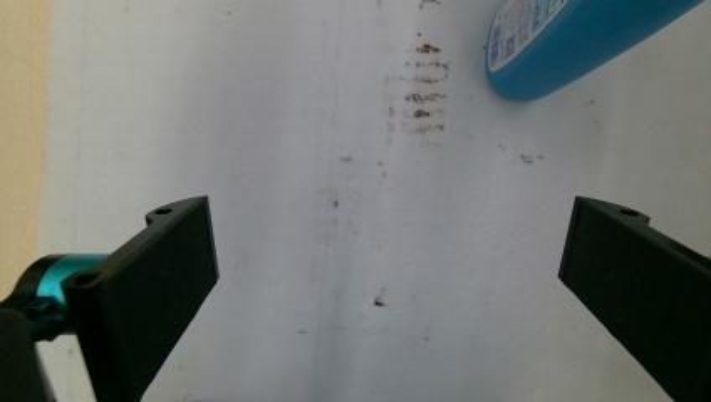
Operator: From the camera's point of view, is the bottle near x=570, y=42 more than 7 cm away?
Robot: Yes
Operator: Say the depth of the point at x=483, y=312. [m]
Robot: 0.256 m
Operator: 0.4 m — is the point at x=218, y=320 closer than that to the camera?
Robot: Yes
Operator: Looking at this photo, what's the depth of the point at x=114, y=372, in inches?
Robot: 2.4 in
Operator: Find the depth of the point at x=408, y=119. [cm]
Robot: 25.3 cm
